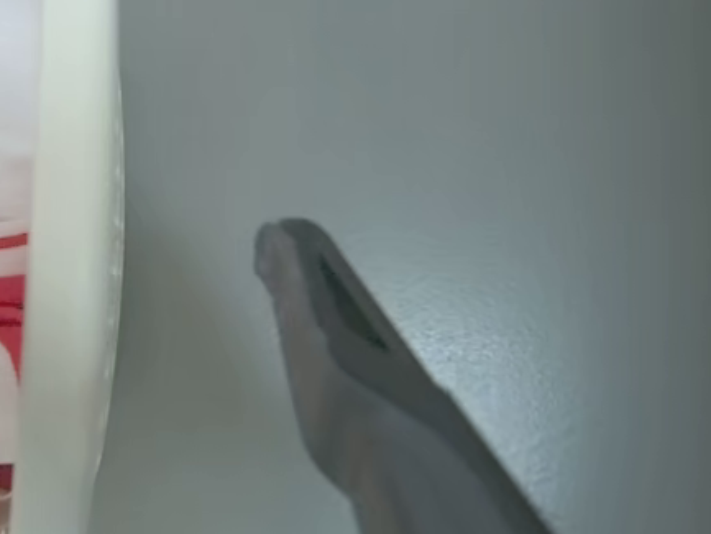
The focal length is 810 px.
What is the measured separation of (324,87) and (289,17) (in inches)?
1.02

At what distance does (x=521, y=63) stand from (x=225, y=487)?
0.16 meters

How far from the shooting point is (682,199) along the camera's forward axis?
283 millimetres

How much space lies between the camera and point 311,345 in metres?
0.10

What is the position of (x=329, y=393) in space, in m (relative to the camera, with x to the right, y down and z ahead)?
(-0.003, 0.013, 0.092)

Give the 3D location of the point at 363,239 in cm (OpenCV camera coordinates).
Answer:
(0.3, -0.9, 27.2)

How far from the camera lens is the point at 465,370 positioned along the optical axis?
10.89 inches

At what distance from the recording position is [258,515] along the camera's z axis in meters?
0.26

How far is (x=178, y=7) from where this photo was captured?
256 millimetres

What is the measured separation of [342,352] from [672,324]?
0.21m

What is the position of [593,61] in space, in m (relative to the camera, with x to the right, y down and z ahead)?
(0.072, -0.065, 0.280)

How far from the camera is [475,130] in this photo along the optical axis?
277 mm

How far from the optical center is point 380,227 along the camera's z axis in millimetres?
273

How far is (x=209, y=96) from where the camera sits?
0.26 metres

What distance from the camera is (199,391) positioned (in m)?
0.26

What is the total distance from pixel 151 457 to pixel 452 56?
0.522 feet

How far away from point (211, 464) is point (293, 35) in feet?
0.46

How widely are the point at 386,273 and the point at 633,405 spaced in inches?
3.13
